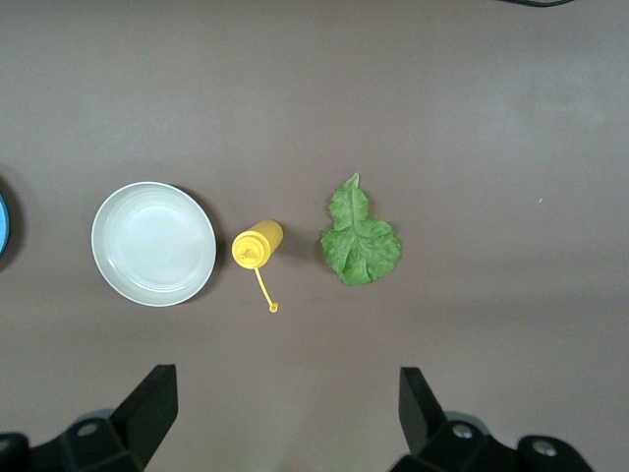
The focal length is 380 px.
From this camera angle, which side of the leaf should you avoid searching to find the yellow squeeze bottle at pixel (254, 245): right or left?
right

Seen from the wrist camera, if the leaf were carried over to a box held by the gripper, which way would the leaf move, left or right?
left

